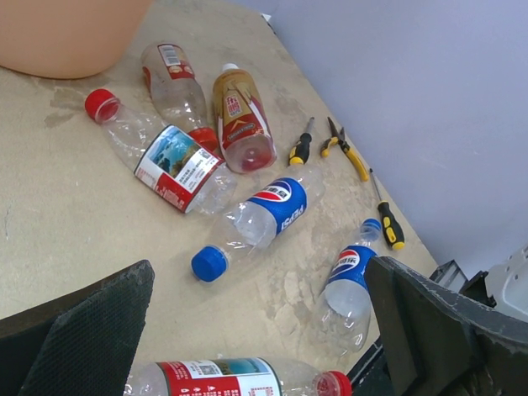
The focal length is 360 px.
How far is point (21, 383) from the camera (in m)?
0.069
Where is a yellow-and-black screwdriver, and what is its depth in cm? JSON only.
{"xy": [392, 231], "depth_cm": 62.3}
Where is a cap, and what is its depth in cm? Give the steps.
Position in the image: (209, 264)
Opposite edges: (196, 276), (221, 251)
Size in pixels = sqrt((221 - 196)^2 + (276 - 251)^2) = 35 px
Physical size: about 3.5 cm
Distance = focal length * physical size / size in pixels = 360 * 3.5 / 35 = 36.0 cm
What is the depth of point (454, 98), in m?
0.693
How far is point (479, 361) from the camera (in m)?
0.071
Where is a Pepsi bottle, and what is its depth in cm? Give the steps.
Position in the image: (249, 226)
Opposite edges: (243, 202), (271, 241)
Size in pixels = sqrt((271 - 243)^2 + (241 - 202)^2) = 48 px
Physical size: about 5.1 cm
Distance = focal length * physical size / size in pixels = 360 * 5.1 / 48 = 38.2 cm
